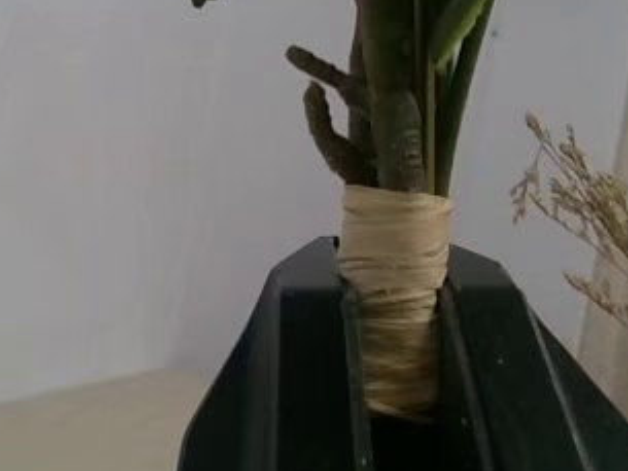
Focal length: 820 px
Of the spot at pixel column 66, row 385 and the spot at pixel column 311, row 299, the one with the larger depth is the spot at pixel column 66, row 385.
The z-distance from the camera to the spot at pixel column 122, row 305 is 83.7cm.
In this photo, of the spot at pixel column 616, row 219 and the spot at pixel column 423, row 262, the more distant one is the spot at pixel column 616, row 219.
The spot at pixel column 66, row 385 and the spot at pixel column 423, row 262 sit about 77.0cm from each other.
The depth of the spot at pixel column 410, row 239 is 7.6cm.
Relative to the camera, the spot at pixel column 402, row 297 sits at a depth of 7.7cm.
